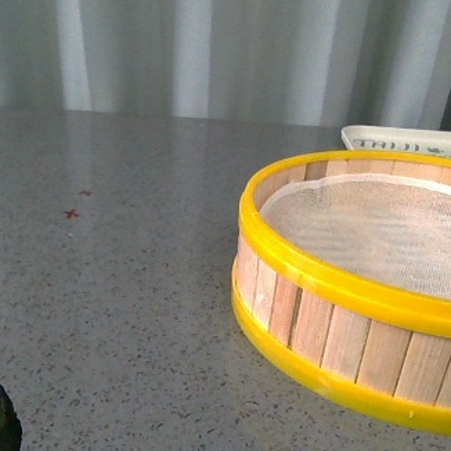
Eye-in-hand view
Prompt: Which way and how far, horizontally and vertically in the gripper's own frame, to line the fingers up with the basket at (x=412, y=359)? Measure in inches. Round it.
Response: right: 3 inches / down: 3 inches

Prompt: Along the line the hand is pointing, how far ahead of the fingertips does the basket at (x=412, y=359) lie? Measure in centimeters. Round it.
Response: approx. 11 centimeters

